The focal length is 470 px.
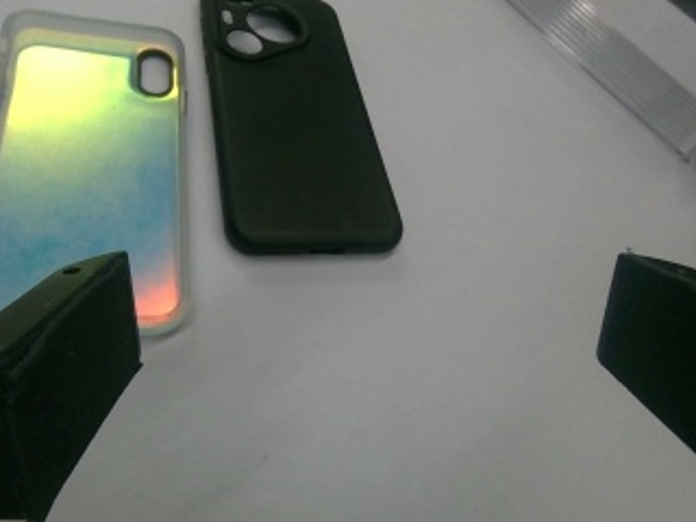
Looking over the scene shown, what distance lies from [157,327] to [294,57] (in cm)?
15.3

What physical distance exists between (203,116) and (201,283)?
84 mm

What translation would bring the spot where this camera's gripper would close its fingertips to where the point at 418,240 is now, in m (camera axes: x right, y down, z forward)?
(0.030, -0.012, 0.109)

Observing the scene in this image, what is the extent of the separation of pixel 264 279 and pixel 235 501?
0.078m

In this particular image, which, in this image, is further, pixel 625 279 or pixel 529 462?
pixel 529 462

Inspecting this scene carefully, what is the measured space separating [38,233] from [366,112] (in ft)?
0.512

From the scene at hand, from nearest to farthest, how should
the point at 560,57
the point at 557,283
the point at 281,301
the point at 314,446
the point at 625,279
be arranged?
the point at 625,279, the point at 314,446, the point at 281,301, the point at 557,283, the point at 560,57

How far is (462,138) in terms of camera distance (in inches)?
10.60

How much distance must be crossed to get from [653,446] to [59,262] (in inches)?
9.89

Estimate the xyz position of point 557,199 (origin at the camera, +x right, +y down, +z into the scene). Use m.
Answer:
(0.117, -0.035, 0.272)

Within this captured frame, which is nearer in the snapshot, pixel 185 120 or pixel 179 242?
pixel 179 242

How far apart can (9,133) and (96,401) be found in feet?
0.498

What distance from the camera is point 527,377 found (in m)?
0.206

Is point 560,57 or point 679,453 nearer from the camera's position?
point 679,453

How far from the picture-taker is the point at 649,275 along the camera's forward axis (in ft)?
0.280

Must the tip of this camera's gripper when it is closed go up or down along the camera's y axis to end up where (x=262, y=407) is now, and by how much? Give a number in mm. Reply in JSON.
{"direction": "down", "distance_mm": 48}

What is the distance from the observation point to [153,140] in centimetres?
19.6

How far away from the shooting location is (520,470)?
7.22 inches

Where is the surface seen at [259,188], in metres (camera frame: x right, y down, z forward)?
(-0.036, -0.030, 0.192)

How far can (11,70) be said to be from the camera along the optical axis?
187 mm

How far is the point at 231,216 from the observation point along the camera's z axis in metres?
0.182

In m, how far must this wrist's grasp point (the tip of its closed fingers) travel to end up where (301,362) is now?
0.073

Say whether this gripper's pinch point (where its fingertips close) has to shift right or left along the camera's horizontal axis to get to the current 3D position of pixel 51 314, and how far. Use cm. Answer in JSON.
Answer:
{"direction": "left", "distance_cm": 4.5}

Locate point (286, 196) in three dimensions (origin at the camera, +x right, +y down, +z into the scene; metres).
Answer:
(-0.026, -0.026, 0.194)

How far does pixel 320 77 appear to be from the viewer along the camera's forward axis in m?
0.237

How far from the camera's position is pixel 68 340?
67 millimetres

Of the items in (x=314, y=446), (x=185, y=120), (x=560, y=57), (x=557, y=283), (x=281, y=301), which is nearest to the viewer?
(x=314, y=446)
